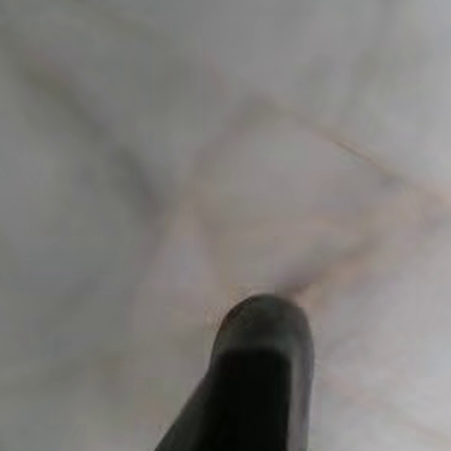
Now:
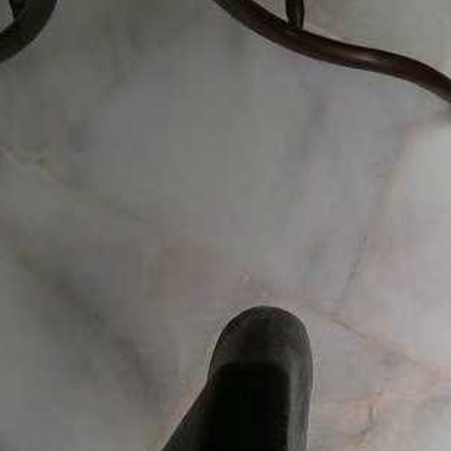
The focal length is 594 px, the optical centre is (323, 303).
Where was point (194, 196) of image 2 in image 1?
[197, 15]
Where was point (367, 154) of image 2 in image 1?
out of view
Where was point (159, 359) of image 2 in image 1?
[158, 172]
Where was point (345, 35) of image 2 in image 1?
out of view
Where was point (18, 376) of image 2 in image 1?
[21, 184]
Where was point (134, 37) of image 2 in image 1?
out of view
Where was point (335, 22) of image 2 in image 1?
out of view
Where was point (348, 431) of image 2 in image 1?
[343, 248]
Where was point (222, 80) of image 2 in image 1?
out of view
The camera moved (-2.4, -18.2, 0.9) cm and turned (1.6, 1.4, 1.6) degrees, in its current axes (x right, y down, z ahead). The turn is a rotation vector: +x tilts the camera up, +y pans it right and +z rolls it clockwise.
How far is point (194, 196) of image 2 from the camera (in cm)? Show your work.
Same point in image 1: (197, 15)
Lens distortion: small
With the camera's turn undone = (197, 15) rotated by (-1.6, -1.4, -1.6) degrees = (176, 37)
Parallax in y = 37 - 196 = -159 px
Pixels from centre = 37 - 303 = -266 px
Depth = (focal length * move down - pixels from centre * move ahead) / parallax = (594 * (-18.2) - (-266) * 0.9) / (-159) = (-10810.8 - (-239.4)) / (-159) = -10571.4 / (-159) = 66.5 cm
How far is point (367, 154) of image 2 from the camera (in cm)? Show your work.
Same point in image 1: out of view, so can't triangulate
Estimated depth: about 67.1 cm
